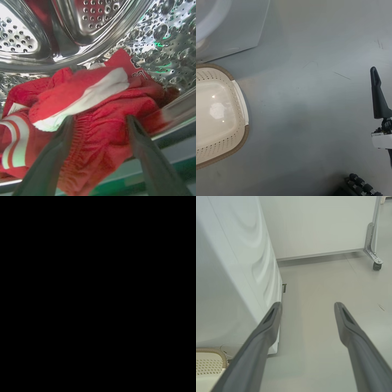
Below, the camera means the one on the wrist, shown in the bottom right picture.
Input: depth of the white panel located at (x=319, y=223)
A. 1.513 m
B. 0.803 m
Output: B
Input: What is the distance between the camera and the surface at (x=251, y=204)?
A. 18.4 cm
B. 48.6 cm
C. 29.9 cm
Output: B
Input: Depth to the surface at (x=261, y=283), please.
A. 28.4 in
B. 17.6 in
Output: B
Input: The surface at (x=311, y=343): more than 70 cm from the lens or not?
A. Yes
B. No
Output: B
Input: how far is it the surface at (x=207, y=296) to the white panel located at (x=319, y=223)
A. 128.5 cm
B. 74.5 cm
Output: B
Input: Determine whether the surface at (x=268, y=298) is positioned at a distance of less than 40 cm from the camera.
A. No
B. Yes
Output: A
